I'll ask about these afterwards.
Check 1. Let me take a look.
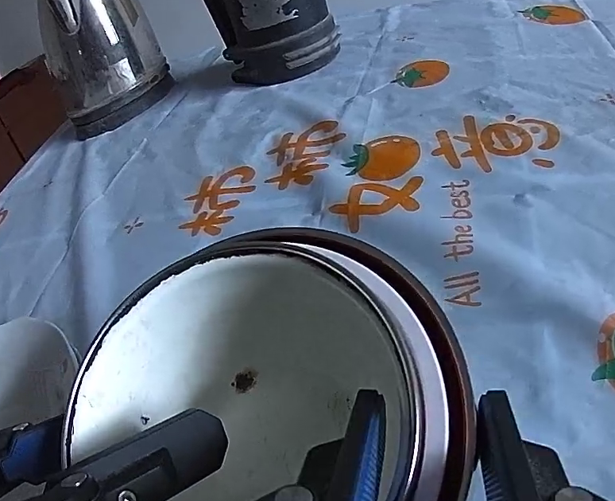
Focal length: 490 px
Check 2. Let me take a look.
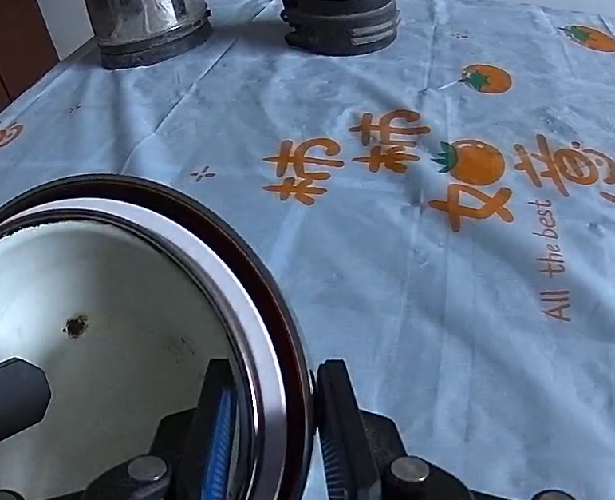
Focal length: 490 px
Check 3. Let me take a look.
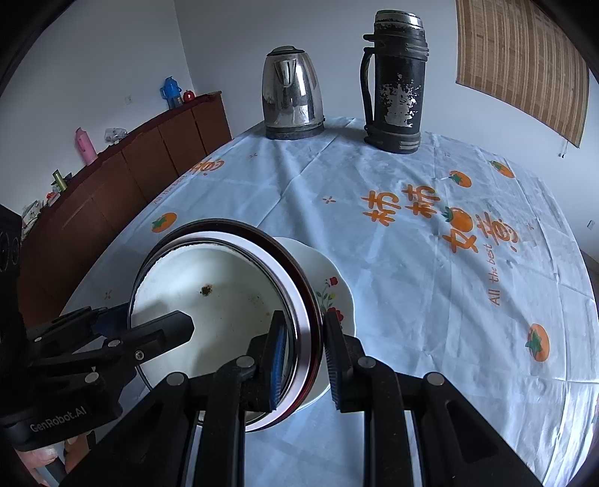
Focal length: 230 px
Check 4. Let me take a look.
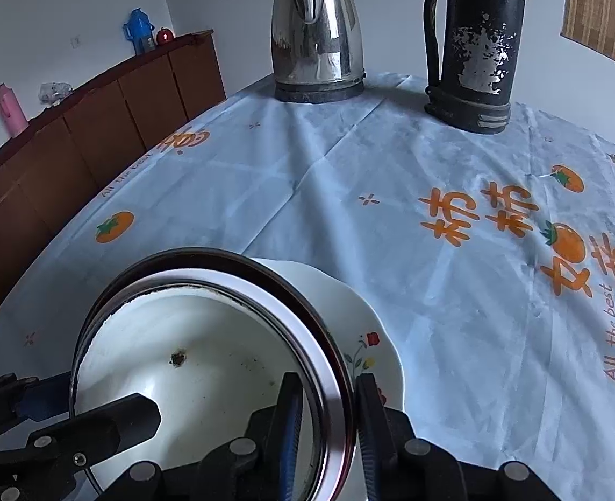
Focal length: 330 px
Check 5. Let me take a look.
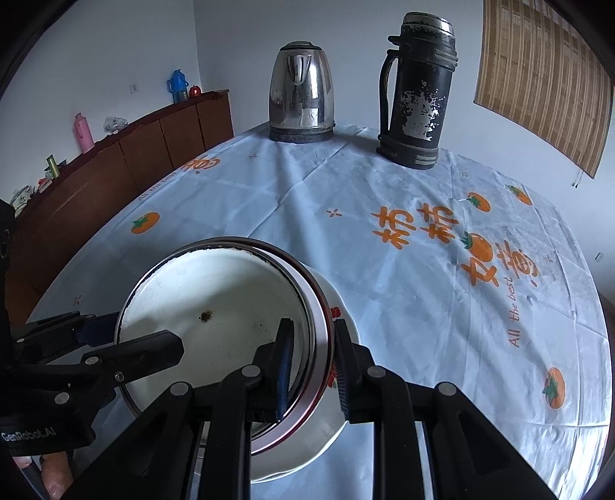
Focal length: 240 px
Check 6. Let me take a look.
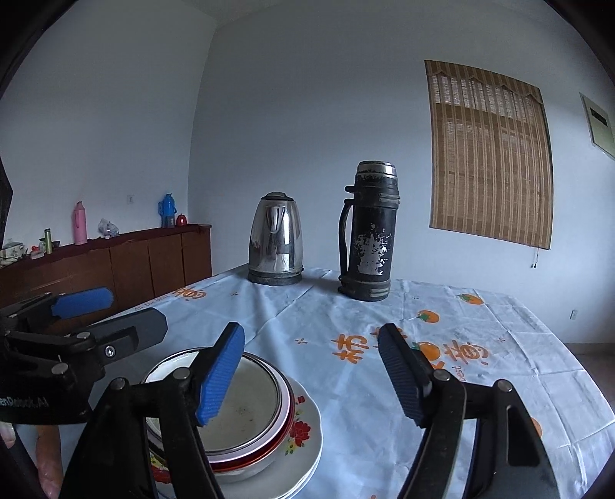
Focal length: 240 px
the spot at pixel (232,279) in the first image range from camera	15.7 centimeters.
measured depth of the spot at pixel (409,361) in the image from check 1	10.9 centimeters.
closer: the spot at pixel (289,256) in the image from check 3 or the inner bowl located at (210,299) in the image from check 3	The spot at pixel (289,256) in the image from check 3.
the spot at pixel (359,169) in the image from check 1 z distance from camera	34.1 centimeters.
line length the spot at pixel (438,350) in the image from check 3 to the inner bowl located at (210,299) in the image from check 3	21.2 centimeters.
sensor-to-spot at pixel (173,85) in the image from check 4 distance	190.3 centimeters.
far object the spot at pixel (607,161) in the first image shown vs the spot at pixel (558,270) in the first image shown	The spot at pixel (607,161) in the first image shown.
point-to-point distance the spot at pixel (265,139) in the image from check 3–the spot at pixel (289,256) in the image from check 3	52.9 centimeters.
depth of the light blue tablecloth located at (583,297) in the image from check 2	25.9 centimeters.
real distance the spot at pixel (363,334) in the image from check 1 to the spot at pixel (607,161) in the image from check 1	24.5 centimeters.
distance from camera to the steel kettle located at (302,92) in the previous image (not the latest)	40.9 centimeters.
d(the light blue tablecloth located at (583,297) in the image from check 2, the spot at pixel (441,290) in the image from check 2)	8.9 centimeters.
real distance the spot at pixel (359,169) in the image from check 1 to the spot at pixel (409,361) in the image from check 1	24.7 centimeters.
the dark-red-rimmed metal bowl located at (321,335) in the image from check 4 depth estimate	10.8 centimeters.
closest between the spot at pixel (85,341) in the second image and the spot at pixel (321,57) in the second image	The spot at pixel (85,341) in the second image.
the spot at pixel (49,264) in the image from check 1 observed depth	39.9 centimeters.
